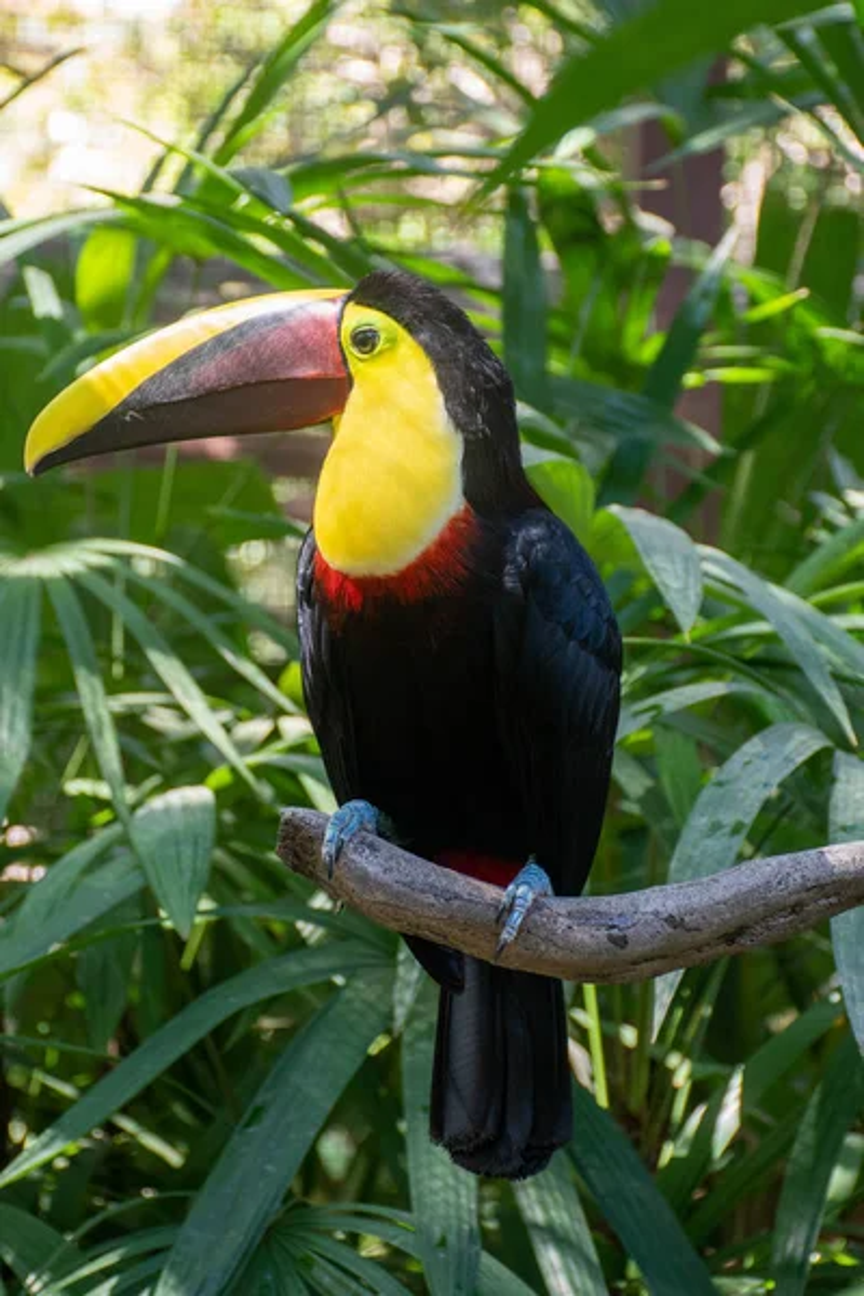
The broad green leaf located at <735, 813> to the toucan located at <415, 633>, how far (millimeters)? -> 261
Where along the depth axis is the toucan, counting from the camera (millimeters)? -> 1095
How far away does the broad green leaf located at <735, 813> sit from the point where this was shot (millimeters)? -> 1267
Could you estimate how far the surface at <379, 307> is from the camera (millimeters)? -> 1077
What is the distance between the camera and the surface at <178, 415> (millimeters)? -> 1123
